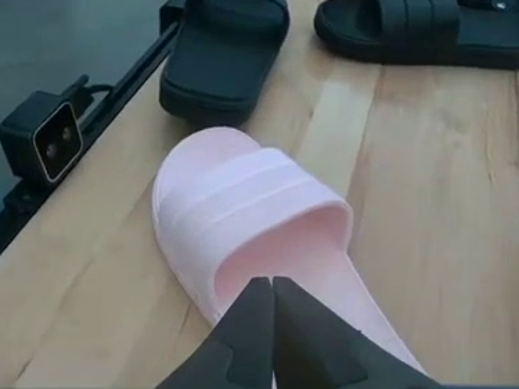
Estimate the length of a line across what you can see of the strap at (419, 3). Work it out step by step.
Actual size ~ 8.6 cm
Opposite edges: (364, 3), (457, 3)
Apparent size = 457 - 364 = 93 px
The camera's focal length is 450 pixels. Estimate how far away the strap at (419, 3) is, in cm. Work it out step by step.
Distance from the camera = focal length * actual size / apparent size = 450 * 8.6 / 93 = 41.6 cm
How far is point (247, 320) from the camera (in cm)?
8.0
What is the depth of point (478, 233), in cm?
32.0
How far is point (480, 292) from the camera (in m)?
0.289
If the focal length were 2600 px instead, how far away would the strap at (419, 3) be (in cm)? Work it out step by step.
Distance from the camera = focal length * actual size / apparent size = 2600 * 8.6 / 93 = 240.4 cm
